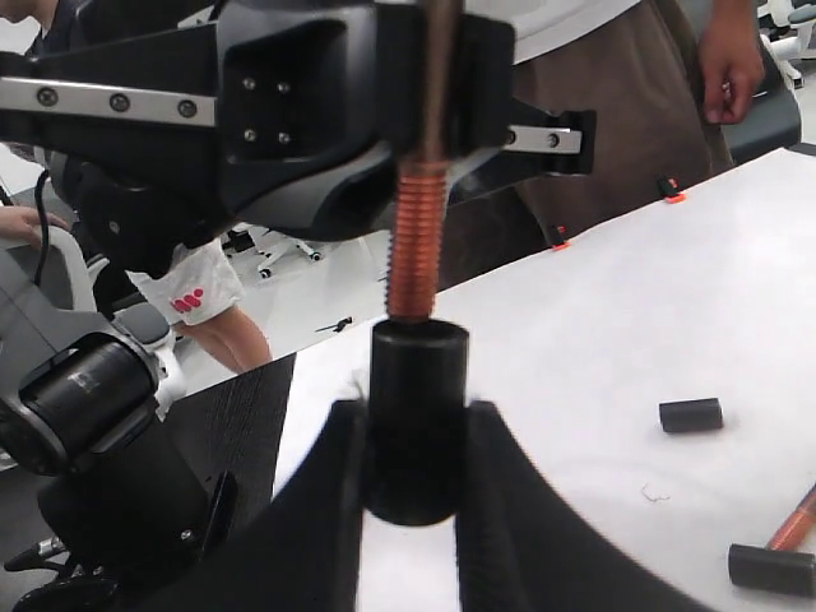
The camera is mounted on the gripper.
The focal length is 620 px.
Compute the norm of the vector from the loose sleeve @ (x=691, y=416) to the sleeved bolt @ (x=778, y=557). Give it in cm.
about 10.8 cm
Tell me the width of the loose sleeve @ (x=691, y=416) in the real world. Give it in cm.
about 1.8 cm
